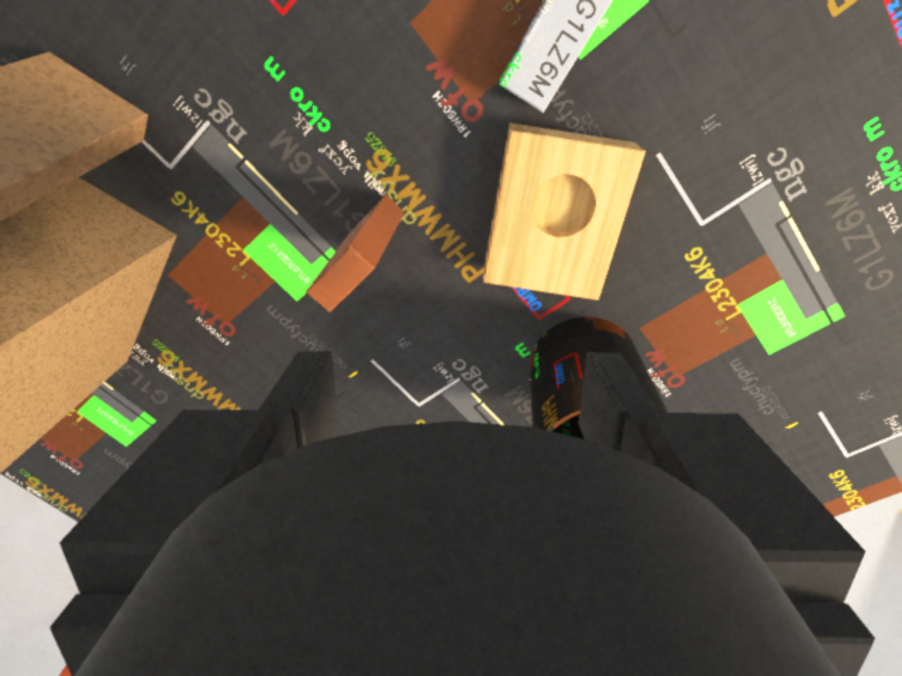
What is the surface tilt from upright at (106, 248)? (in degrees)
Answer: 0°
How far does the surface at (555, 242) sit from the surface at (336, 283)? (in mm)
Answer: 100 mm
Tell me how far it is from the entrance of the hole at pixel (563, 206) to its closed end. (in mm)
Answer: 8 mm
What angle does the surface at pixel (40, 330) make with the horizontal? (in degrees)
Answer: 90°
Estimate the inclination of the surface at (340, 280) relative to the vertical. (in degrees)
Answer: 90°
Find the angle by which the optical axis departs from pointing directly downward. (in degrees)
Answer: 31°
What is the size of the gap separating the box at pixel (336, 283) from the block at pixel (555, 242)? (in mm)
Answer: 43 mm
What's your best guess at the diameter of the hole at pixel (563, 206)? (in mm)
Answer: 28 mm
